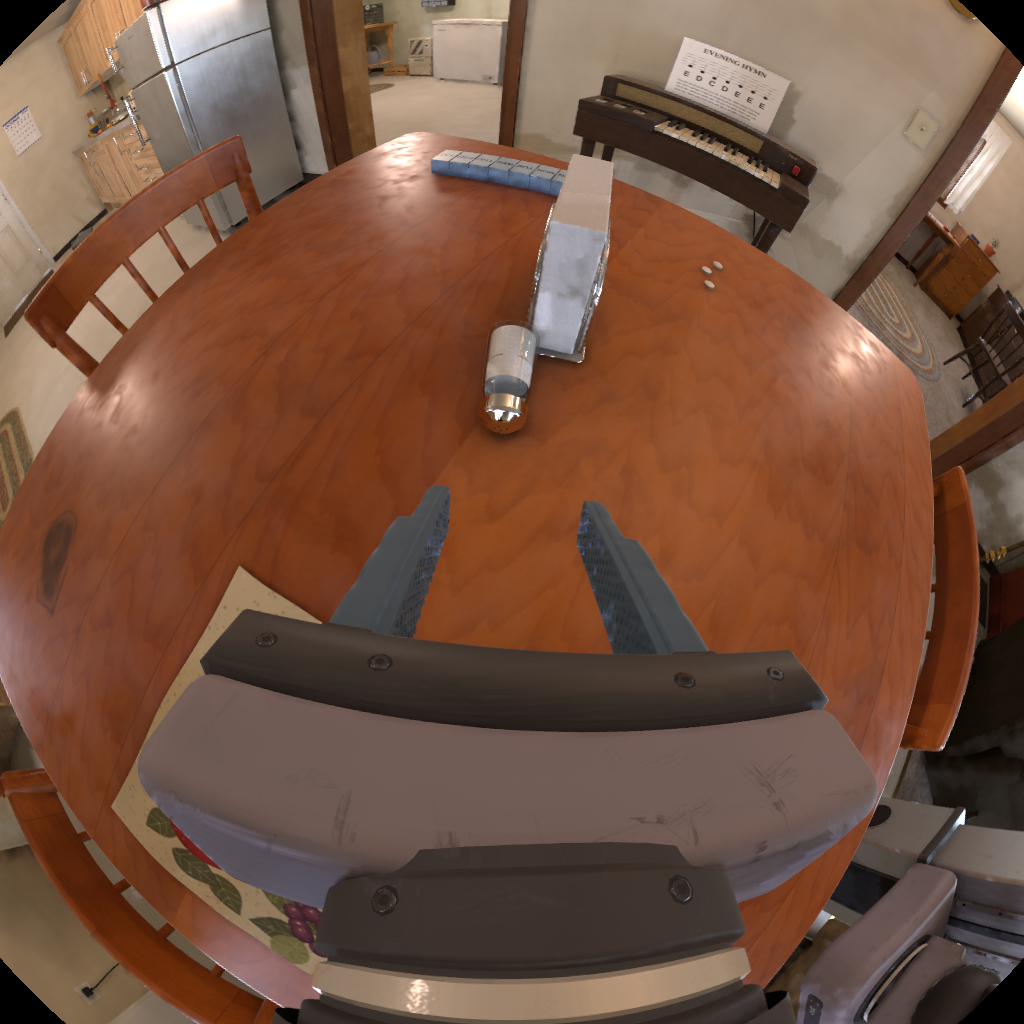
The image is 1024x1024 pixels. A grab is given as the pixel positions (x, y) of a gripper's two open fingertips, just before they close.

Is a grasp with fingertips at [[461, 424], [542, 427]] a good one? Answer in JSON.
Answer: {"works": true}

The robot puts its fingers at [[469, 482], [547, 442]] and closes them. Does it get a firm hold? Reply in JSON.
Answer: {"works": false, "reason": "misses"}

